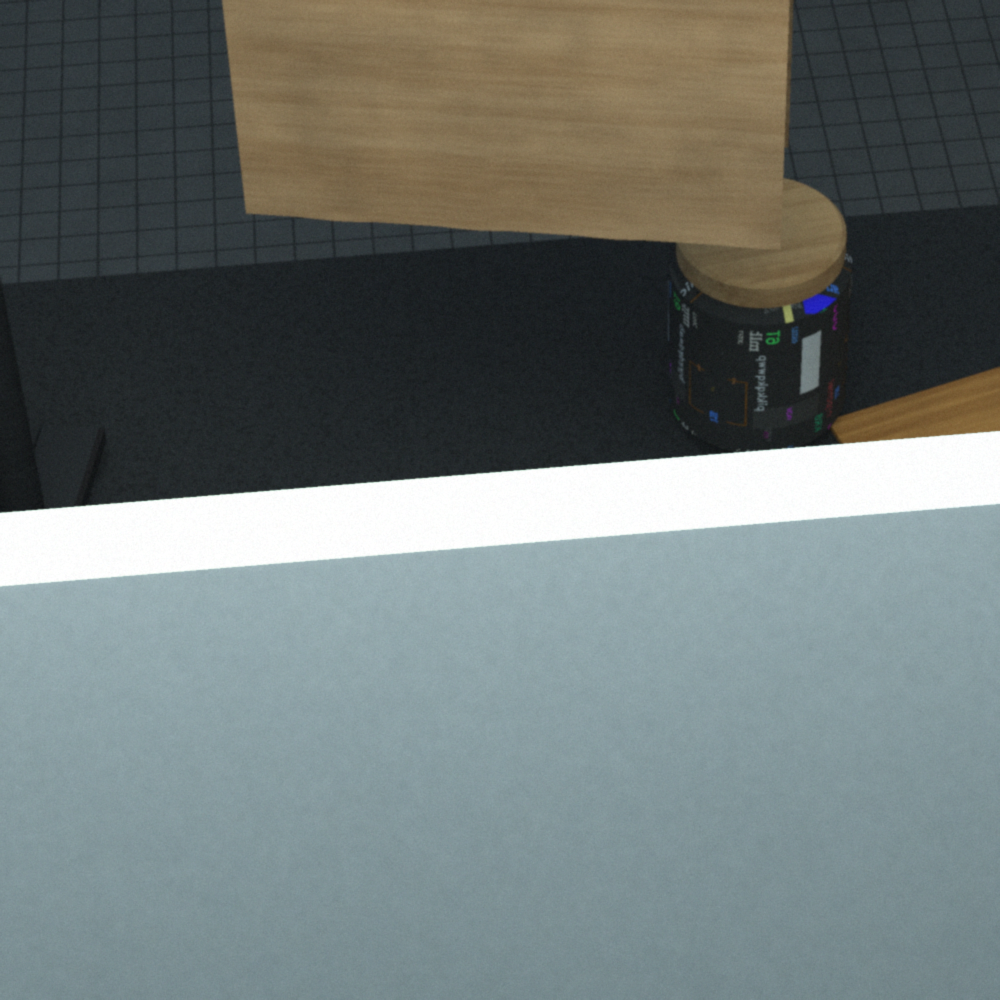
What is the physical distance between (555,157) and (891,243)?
403mm

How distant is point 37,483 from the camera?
4.709ft

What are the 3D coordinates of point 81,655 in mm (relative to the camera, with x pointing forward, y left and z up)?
(684, 86, -32)

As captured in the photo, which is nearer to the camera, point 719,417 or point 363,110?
point 363,110

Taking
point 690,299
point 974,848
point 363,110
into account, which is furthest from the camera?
point 690,299

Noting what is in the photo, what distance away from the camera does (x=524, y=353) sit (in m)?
1.567

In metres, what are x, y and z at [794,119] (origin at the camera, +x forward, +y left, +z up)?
(2.690, -0.238, 0.307)

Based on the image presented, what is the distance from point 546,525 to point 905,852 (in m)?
0.137

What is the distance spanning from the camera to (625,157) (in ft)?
4.070

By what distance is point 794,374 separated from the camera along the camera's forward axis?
57.91 inches

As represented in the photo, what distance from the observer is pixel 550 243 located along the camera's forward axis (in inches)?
63.79

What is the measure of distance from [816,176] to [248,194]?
1411 mm

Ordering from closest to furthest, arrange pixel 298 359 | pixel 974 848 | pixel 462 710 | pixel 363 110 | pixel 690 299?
pixel 462 710, pixel 974 848, pixel 363 110, pixel 690 299, pixel 298 359

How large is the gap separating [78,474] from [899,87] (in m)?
1.357

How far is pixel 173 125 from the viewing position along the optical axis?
271.3 cm

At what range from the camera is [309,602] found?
0.678 metres

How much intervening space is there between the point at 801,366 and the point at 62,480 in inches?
13.18

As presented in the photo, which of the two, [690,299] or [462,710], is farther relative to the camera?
[690,299]

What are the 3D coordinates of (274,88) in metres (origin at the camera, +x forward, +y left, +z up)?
(1.241, 0.084, 0.153)

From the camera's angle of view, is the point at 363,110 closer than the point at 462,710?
No

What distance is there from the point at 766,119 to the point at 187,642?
584 millimetres

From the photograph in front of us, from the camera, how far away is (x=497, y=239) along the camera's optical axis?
8.537ft

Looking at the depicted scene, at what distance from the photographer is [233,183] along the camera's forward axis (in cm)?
266.0
